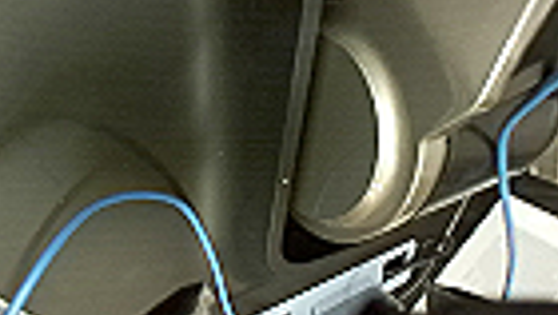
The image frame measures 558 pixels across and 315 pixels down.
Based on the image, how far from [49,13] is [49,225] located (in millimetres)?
90

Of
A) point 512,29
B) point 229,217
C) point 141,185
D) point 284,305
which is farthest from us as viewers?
point 284,305

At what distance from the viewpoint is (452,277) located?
86.6cm

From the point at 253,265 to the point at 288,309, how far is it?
0.284 ft

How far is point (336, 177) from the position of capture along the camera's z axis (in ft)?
0.58

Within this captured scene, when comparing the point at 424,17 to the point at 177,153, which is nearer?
the point at 424,17

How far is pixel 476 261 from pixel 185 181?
0.88 meters

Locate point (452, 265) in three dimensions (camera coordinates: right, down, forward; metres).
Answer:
(0.411, 0.257, 0.874)

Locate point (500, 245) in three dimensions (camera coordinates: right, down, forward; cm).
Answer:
(51.0, 20.3, 85.6)

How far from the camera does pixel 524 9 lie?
0.387 feet

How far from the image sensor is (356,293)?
1.097 ft

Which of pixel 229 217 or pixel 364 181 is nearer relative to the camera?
pixel 364 181

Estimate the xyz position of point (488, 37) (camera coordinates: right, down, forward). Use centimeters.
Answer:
(7.1, -4.1, 12.6)

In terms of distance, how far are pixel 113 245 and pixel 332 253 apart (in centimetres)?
15.0

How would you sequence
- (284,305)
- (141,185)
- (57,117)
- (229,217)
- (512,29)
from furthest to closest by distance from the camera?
(284,305) > (229,217) > (141,185) > (57,117) > (512,29)

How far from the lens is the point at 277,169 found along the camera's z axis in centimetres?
18.5

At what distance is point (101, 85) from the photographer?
150 mm

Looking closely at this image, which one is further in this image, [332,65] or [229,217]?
[229,217]

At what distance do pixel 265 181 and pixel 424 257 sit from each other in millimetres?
281

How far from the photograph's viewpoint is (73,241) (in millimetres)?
162

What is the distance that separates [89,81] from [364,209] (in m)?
0.13

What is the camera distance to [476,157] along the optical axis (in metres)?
0.18

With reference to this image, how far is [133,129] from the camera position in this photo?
0.539 ft
